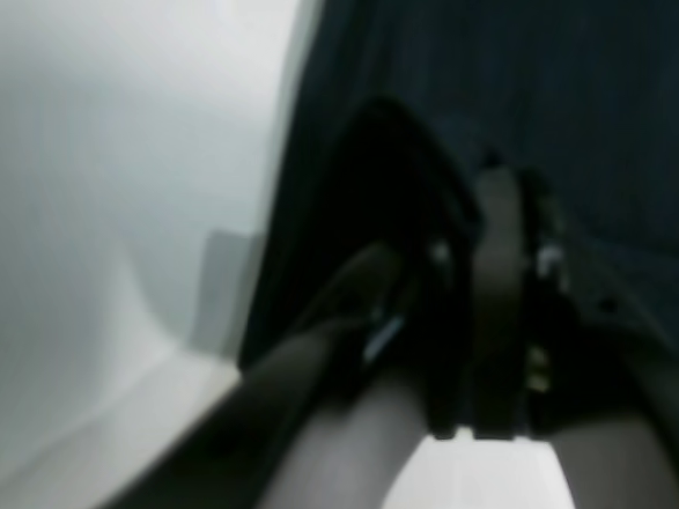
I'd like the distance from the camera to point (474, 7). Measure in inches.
~7.4 inches.
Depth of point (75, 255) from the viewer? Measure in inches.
~6.4 inches.
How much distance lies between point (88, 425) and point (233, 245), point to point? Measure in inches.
~2.0 inches.
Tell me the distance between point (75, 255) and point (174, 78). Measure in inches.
~1.9 inches.
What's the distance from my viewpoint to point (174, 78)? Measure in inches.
~6.6 inches.
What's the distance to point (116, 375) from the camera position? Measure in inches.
~6.3 inches.
